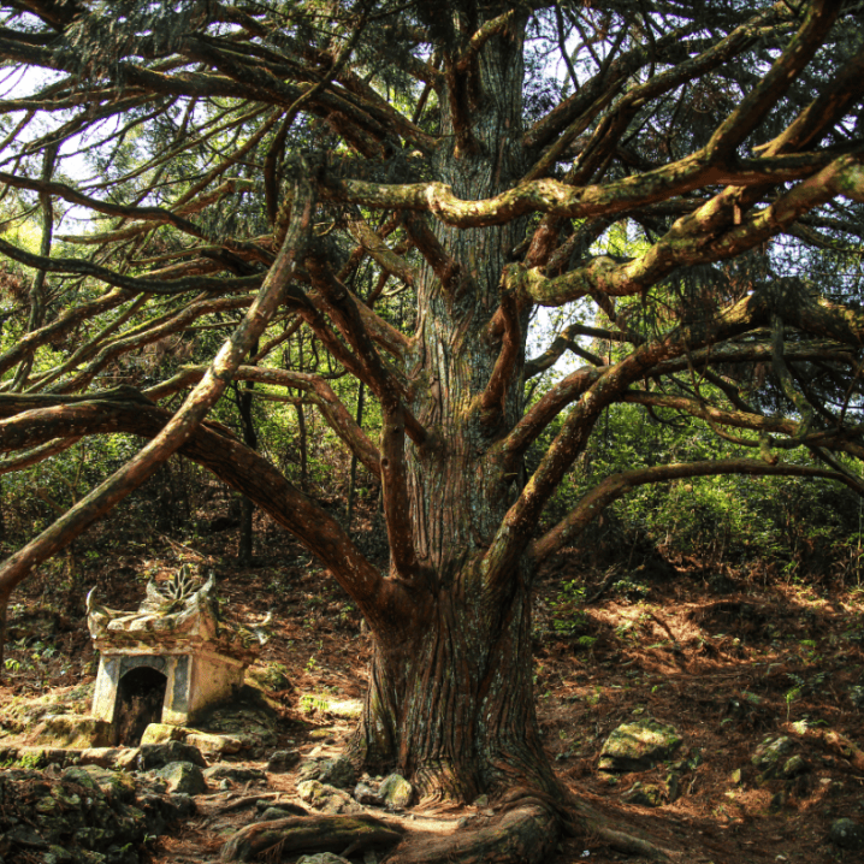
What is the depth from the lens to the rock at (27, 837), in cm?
362.3
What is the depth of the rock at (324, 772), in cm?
522.3
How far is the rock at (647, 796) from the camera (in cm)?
666.4
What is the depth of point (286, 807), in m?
4.79
